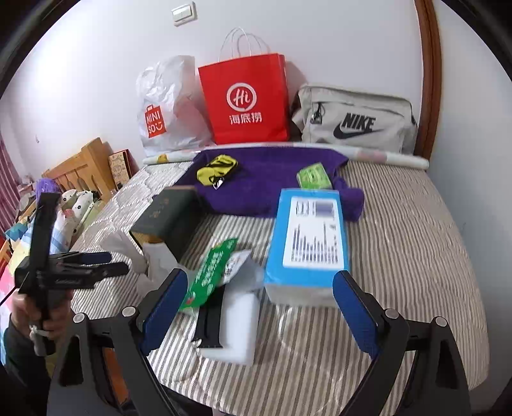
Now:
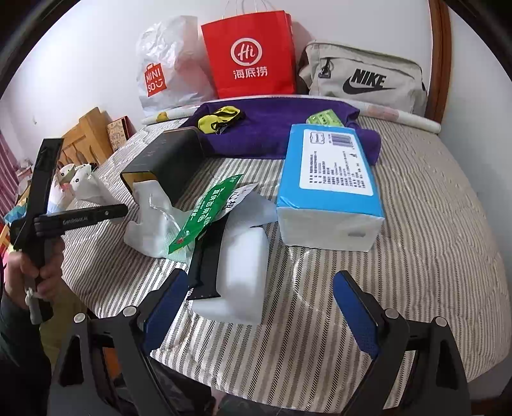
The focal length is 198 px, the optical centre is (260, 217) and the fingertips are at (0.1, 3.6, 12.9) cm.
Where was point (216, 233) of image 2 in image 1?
[218, 296]
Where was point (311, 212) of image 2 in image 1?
[291, 287]
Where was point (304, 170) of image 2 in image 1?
[288, 247]
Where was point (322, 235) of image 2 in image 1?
[301, 299]
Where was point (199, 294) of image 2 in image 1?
[206, 344]
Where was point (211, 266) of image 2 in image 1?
[214, 323]
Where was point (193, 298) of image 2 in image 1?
[201, 346]
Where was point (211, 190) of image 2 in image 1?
[211, 252]
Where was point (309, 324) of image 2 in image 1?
[291, 364]
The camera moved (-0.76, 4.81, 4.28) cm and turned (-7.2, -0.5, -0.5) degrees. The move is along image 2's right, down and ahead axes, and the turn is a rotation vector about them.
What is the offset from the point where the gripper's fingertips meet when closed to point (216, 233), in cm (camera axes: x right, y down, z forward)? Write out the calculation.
Same point in image 1: (218, 296)
Lens distortion: too large to triangulate
Depth ≈ 17.3 cm
Right of the camera = (x - centre x) × depth / focal length = (216 - 260) × 17.3 / 198 = -3.8 cm
Down from the camera = (y - centre y) × depth / focal length = (233 - 217) × 17.3 / 198 = 1.4 cm
Offset = (right, down, depth) - fingertips = (-3.8, 1.4, 17.3) - (0.1, 3.6, 12.9) = (-3.9, -2.2, 4.4) cm
Between the fingers? no
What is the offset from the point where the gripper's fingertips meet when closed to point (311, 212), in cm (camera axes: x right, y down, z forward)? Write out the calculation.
Same point in image 1: (291, 287)
Lens distortion: too large to triangulate
Depth ≈ 14.5 cm
Right of the camera ≈ 3.9 cm
Down from the camera ≈ -0.4 cm
Offset = (right, down, depth) - fingertips = (3.9, -0.4, 14.5) - (0.1, 3.6, 12.9) = (3.8, -4.0, 1.6) cm
Between the fingers? no
